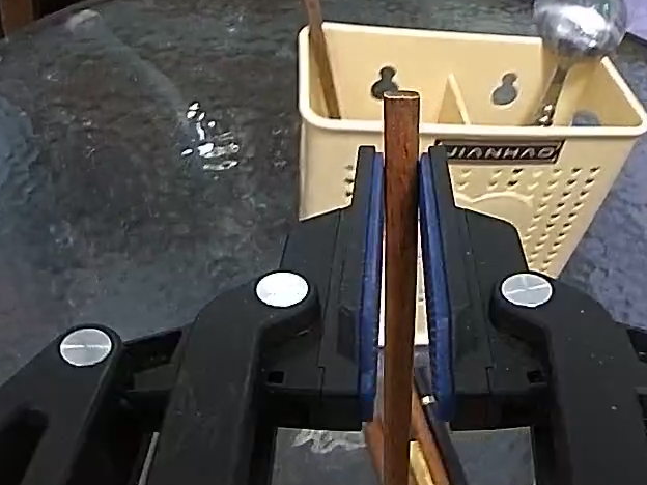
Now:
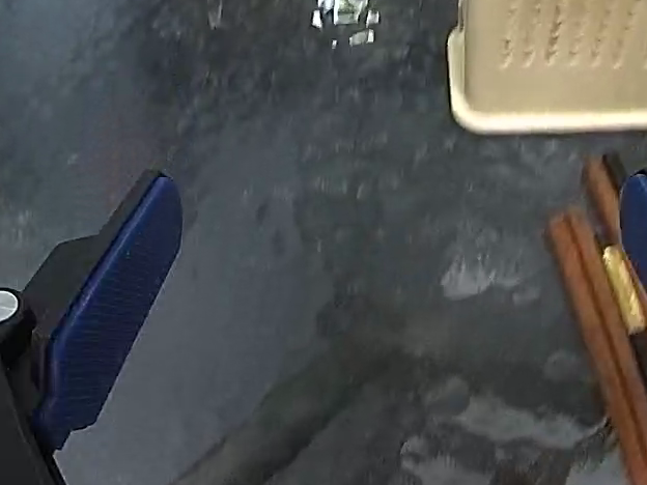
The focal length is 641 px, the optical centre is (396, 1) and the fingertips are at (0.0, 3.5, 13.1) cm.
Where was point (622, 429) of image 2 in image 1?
out of view
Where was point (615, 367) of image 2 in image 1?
out of view
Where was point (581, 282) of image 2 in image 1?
[388, 475]
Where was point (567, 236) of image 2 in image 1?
[380, 434]
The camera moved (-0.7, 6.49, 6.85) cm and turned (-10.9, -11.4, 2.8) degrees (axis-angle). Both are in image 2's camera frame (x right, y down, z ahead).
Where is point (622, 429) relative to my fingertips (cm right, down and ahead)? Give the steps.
Match in image 1: out of view, so can't triangulate
Estimated depth ≈ 15.1 cm
Right of the camera ≈ 6.8 cm
Down from the camera ≈ 12.8 cm
Offset = (right, down, depth) - fingertips = (6.8, 12.8, 15.1) - (0.0, 3.5, 13.1) = (6.8, 9.3, 2.0) cm
Between the fingers? no
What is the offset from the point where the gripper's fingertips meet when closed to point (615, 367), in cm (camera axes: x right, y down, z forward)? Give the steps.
Match in image 1: out of view, so can't triangulate
Estimated depth ≈ 16.8 cm
Right of the camera ≈ 6.8 cm
Down from the camera ≈ 11.4 cm
Offset = (right, down, depth) - fingertips = (6.8, 11.4, 16.8) - (0.0, 3.5, 13.1) = (6.8, 7.9, 3.7) cm
Between the fingers? no
